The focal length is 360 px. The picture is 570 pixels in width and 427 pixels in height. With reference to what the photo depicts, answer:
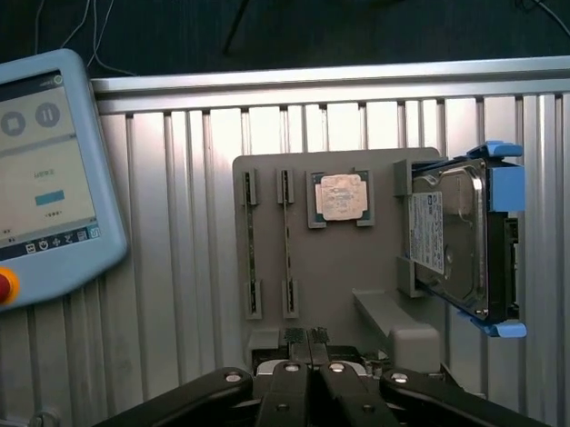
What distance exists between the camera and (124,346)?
371mm

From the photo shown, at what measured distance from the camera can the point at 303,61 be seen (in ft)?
3.844

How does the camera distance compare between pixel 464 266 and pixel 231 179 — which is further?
pixel 231 179

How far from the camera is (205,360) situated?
0.370 metres

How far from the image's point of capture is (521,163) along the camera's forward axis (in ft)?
1.196

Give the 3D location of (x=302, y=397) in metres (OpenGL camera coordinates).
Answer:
(0.004, -0.045, -0.086)

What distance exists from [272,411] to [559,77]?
440mm

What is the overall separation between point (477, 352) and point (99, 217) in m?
0.403

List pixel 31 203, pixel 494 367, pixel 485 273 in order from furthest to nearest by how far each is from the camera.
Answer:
pixel 494 367 → pixel 31 203 → pixel 485 273

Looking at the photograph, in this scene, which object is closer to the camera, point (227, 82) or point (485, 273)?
point (485, 273)

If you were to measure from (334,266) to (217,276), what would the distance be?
120 mm

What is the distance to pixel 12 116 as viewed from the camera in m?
0.339

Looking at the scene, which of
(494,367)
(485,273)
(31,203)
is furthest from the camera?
(494,367)

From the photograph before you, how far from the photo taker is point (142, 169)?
1.206 ft

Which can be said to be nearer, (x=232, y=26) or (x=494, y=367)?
(x=494, y=367)

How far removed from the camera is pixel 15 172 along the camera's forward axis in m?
0.339

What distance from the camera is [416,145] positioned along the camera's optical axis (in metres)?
0.364

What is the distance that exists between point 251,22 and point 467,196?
3.799ft

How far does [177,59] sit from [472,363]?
1.189m

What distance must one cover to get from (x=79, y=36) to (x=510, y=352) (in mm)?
1449

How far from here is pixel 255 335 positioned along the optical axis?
0.350 meters

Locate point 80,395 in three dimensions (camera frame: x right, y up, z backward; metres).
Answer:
(-0.218, -0.195, -0.374)

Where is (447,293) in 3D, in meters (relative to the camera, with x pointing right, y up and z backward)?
(0.119, -0.059, -0.260)
